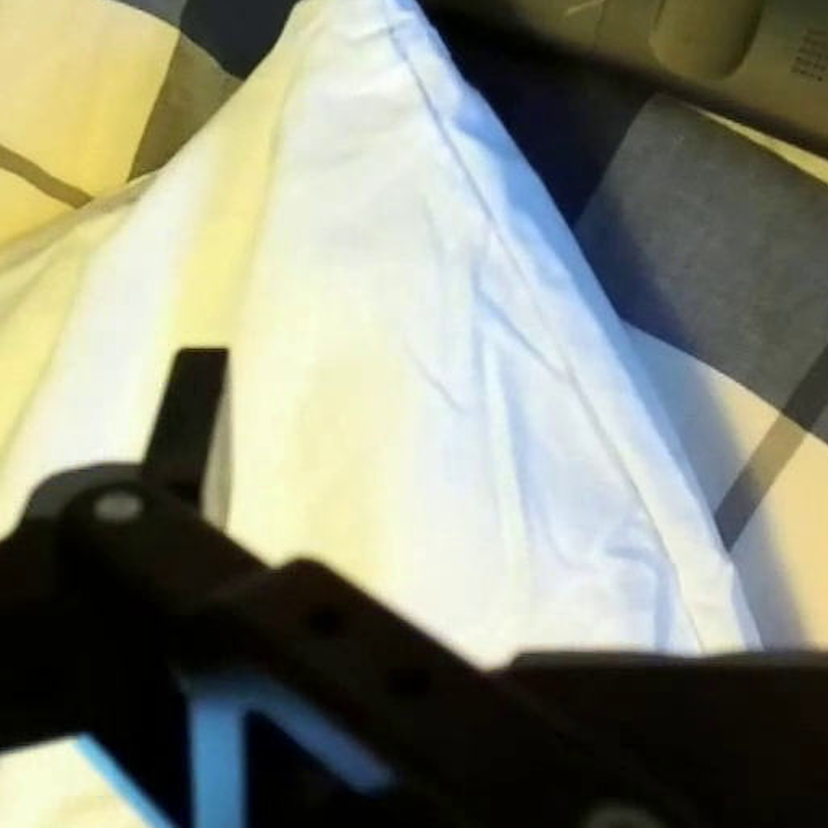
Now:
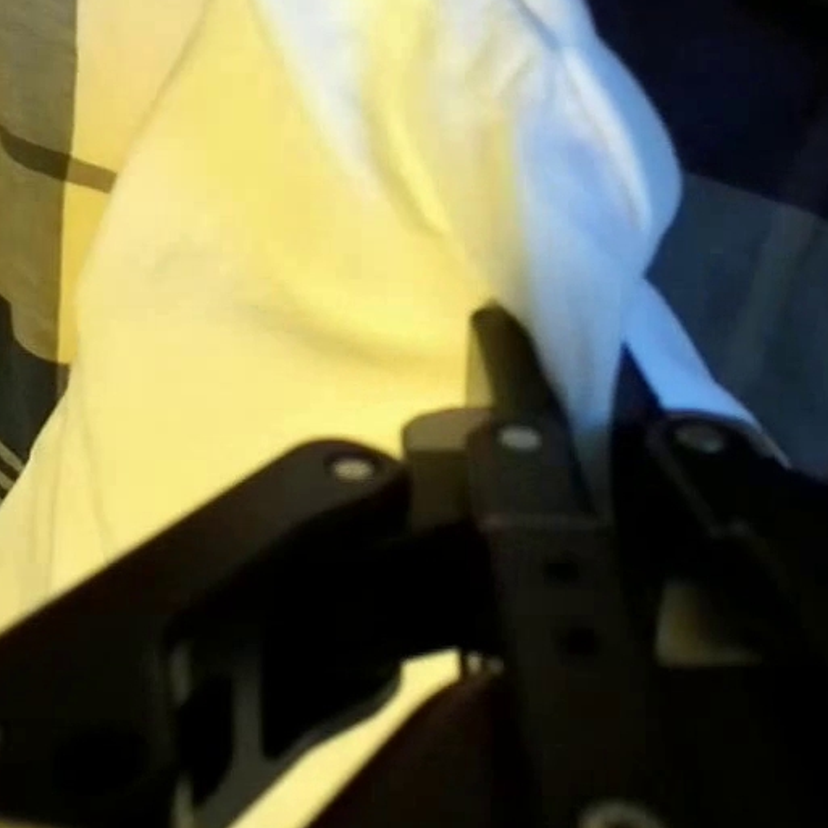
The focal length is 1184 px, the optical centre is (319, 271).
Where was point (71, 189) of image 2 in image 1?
out of view
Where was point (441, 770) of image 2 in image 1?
on the gripper
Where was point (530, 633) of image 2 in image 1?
on the gripper
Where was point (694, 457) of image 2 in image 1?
on the gripper
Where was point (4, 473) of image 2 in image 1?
out of view
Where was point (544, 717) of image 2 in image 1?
on the gripper
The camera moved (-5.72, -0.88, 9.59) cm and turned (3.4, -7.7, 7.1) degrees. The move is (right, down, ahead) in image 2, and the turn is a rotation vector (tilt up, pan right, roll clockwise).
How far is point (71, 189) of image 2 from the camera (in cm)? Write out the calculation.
Same point in image 1: out of view, so can't triangulate
Depth ~ 41.1 cm
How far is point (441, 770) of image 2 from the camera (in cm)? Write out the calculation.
Same point in image 1: it moves with the camera, so can't triangulate
Depth ~ 8.5 cm
